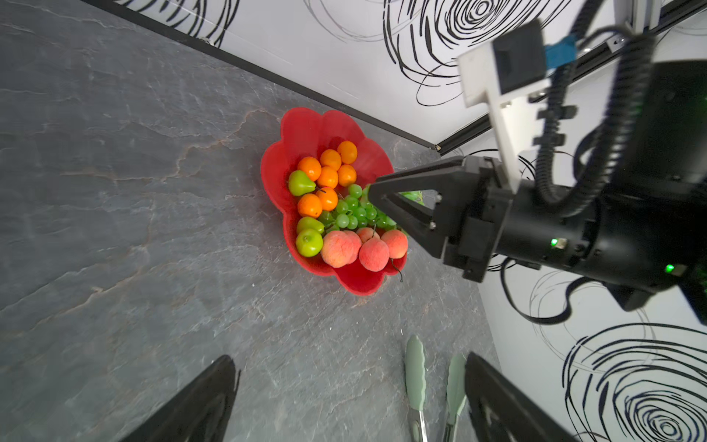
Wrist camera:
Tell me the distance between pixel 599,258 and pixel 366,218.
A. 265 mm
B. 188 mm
A
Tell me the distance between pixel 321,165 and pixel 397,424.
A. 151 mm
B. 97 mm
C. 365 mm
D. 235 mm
C
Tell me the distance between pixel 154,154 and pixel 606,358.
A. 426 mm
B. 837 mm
B
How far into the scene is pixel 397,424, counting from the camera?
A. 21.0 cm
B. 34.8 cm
B
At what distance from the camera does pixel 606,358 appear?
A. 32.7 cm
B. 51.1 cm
B
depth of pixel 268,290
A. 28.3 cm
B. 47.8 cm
A
